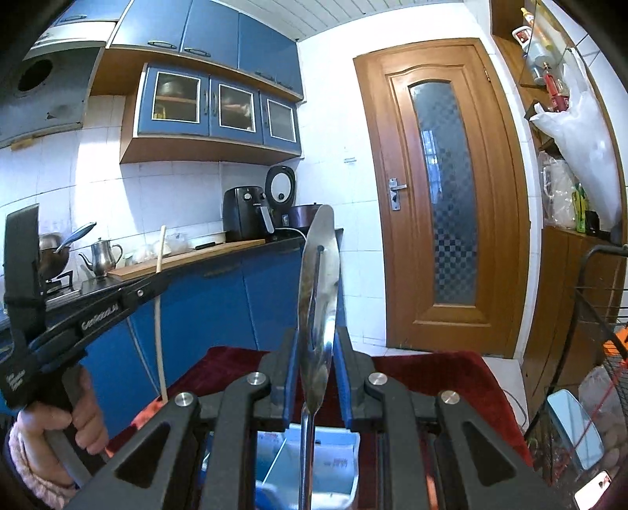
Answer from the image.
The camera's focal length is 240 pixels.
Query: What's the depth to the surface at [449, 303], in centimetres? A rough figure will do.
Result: 122
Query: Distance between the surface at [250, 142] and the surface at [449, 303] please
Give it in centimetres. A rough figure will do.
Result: 142
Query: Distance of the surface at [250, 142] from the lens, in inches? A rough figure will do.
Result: 44
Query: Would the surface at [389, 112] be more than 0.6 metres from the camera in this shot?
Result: Yes
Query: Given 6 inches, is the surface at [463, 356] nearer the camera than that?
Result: No
